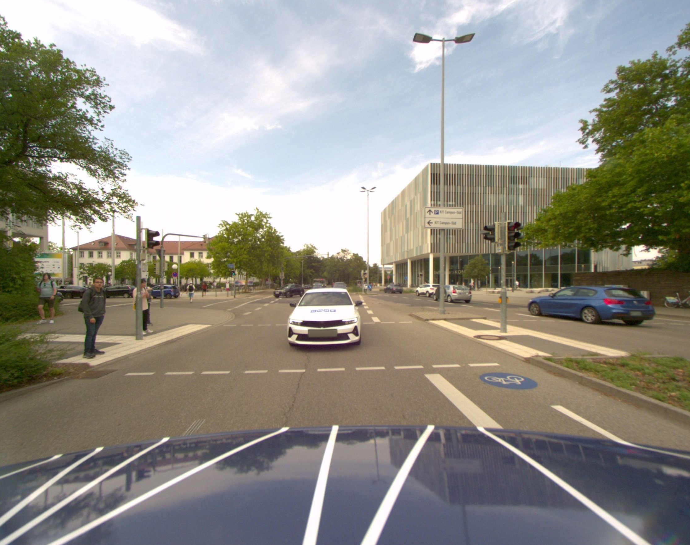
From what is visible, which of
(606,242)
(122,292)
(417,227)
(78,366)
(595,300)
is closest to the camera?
(78,366)

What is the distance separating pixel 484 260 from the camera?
1863 inches

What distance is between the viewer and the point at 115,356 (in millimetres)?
6487

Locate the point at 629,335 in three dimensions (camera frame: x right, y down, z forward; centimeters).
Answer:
(855, 192, 873)

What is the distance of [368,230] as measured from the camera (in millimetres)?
38920

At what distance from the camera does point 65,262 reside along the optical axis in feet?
109

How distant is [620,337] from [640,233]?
16.8 meters

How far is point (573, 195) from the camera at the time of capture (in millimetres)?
20094

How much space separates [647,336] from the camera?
8.78 metres

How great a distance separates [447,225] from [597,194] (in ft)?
35.8

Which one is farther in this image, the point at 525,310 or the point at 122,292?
the point at 122,292

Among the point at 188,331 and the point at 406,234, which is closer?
the point at 188,331

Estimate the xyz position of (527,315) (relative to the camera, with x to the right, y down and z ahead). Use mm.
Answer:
(8797, 2127, 13886)

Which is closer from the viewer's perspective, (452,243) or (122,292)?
(122,292)

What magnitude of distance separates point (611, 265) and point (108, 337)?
8511 centimetres

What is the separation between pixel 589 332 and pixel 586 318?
1.91 metres

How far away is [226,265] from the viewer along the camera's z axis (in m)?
37.6

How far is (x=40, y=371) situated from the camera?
432 cm

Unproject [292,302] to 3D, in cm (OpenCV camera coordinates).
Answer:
(-457, 259, 2384)

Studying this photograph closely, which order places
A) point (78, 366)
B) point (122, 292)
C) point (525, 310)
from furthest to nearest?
1. point (122, 292)
2. point (525, 310)
3. point (78, 366)

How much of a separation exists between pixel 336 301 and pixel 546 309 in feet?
32.4

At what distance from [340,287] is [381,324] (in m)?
24.1

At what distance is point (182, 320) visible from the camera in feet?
41.4
